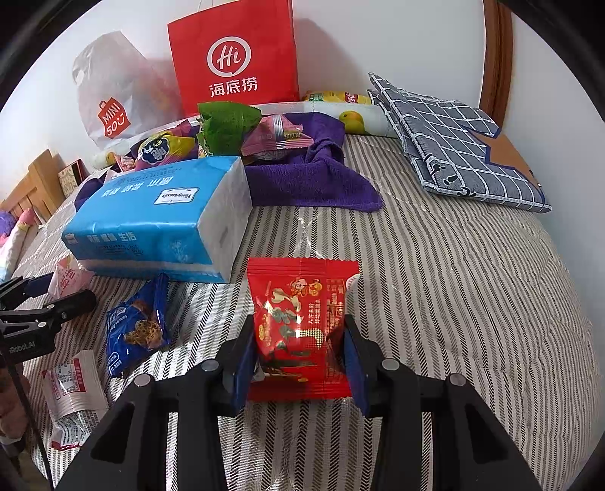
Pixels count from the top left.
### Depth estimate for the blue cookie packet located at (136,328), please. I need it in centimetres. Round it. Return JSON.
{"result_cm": 11}

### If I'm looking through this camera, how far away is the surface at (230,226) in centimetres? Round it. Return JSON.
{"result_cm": 15}

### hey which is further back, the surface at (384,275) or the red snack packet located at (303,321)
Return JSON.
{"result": "surface at (384,275)"}

